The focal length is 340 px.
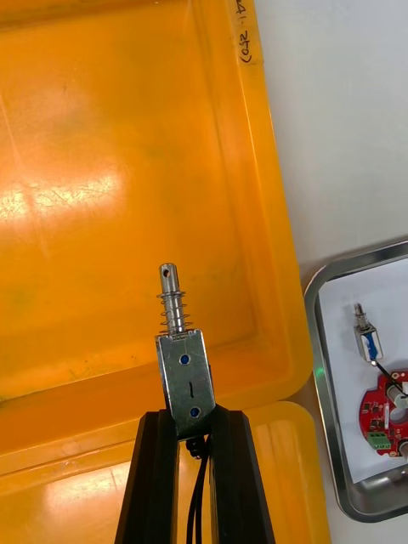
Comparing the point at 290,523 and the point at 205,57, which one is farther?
the point at 290,523

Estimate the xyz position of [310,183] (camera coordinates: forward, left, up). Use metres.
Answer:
(0.276, -0.095, 0.067)

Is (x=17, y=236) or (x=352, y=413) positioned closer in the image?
(x=17, y=236)

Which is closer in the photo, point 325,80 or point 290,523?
point 325,80

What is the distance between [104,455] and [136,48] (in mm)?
288

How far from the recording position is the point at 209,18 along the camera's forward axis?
0.213 metres

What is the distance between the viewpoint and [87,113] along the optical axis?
245 millimetres

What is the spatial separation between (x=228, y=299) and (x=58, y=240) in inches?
5.70

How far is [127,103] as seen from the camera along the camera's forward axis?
0.811 feet

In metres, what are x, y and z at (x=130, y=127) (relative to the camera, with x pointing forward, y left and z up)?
(0.251, 0.049, 0.102)

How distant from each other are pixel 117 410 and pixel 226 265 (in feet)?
0.451

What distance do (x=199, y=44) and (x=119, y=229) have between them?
0.489ft

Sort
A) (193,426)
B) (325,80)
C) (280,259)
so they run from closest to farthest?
(193,426) → (280,259) → (325,80)

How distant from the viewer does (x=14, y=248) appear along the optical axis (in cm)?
25.6

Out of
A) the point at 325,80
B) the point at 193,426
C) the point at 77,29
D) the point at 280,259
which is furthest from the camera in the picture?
the point at 325,80

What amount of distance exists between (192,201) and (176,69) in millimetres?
98

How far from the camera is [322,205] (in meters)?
0.280

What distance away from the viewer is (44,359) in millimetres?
274

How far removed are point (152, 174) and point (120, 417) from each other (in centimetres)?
17.8

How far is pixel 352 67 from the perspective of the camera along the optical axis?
263 mm

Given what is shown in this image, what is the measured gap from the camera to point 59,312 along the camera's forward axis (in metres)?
0.269

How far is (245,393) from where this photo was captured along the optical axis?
22.8 cm

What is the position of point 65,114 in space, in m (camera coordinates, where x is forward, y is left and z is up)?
(0.244, 0.096, 0.110)
